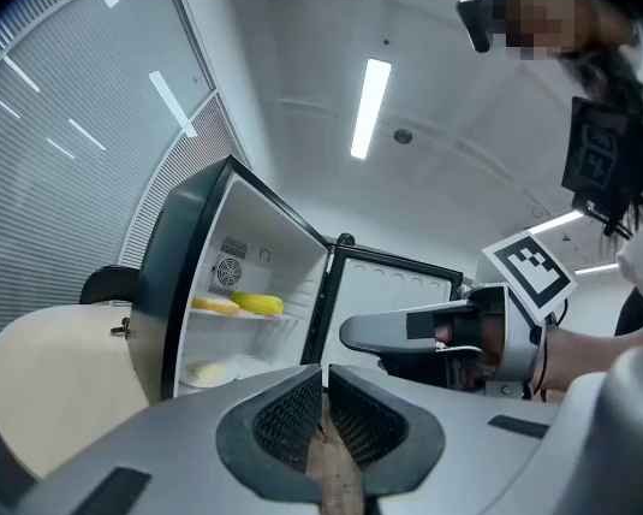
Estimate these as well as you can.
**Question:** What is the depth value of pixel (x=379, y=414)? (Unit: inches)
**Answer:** It's roughly 2.3 in from the lens.

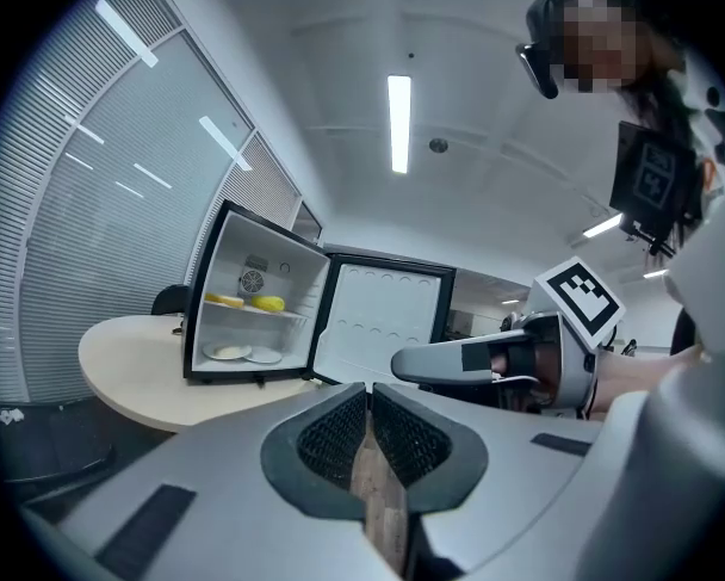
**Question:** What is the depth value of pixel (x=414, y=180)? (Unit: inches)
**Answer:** It's roughly 113.7 in from the lens.

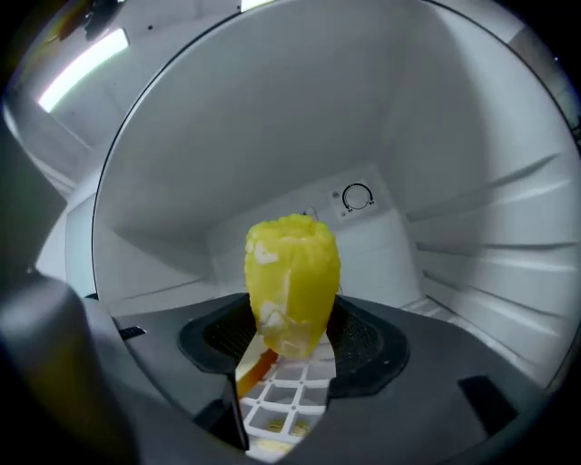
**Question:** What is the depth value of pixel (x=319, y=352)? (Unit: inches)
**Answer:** It's roughly 7.2 in from the lens.

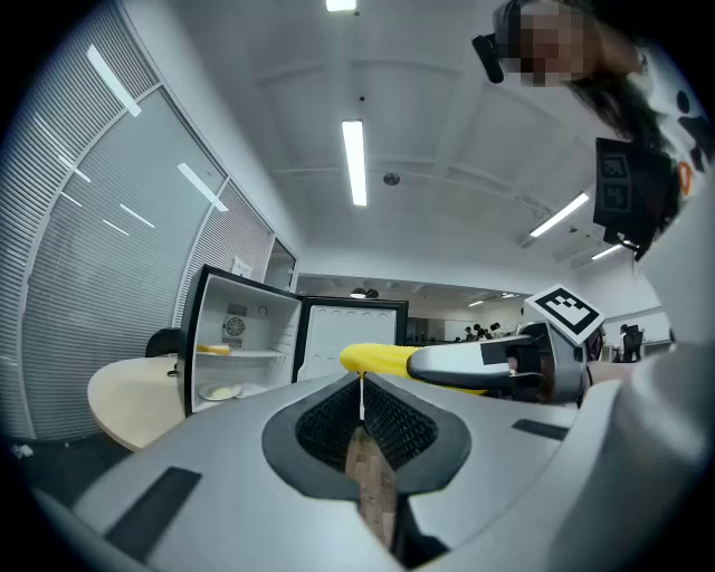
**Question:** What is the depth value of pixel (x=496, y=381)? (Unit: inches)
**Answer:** It's roughly 3.5 in from the lens.

